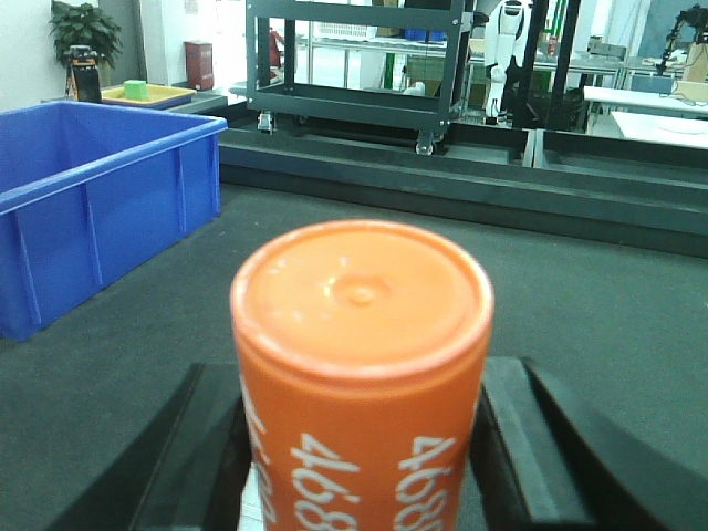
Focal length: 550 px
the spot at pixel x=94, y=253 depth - 69.6 centimetres.
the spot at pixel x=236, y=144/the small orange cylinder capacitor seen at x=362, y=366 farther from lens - The spot at pixel x=236, y=144.
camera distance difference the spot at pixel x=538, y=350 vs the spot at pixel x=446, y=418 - 56.8 centimetres.
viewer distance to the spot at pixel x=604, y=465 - 7.6 centimetres.
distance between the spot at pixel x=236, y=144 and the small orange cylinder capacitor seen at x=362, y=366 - 117.8 centimetres.
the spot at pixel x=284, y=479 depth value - 9.7 centimetres.
